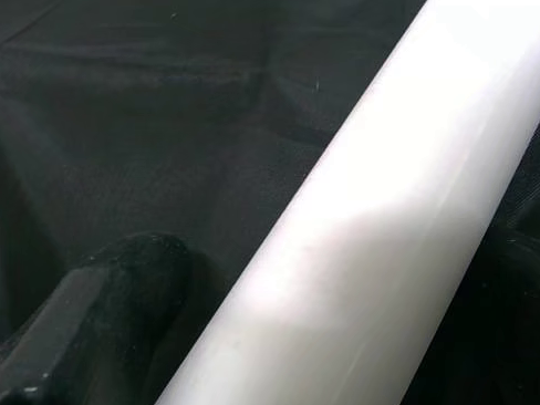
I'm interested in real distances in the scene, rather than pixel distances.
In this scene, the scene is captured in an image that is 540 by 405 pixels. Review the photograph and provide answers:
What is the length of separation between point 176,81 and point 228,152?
3.6cm

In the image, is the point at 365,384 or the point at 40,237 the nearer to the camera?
the point at 365,384

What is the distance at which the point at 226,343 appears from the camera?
0.246 ft

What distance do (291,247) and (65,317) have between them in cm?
3.8

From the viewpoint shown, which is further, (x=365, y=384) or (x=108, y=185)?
(x=108, y=185)

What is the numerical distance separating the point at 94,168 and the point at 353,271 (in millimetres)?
84

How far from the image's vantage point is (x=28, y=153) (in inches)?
5.36

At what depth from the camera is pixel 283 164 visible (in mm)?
115

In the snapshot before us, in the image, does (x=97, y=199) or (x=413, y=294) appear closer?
(x=413, y=294)

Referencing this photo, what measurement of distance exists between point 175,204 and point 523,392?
85mm

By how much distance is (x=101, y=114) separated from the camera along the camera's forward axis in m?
0.141

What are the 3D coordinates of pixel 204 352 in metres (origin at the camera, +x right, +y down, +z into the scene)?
(-0.011, 0.026, 0.077)

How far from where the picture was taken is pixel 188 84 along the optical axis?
139mm

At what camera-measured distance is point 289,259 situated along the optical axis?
7.9 centimetres

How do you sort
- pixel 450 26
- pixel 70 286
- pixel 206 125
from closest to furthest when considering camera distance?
pixel 70 286 < pixel 450 26 < pixel 206 125

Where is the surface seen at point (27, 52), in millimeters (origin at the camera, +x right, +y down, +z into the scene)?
(-93, -57, 175)

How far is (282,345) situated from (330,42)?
0.091 m

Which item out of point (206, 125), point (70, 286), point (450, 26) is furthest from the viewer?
point (206, 125)

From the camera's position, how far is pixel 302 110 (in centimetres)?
12.1

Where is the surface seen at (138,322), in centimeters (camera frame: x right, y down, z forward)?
(-2.1, 2.0, 7.3)

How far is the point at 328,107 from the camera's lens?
0.388 feet

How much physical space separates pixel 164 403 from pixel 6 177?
0.096 m

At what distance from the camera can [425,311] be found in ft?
0.246
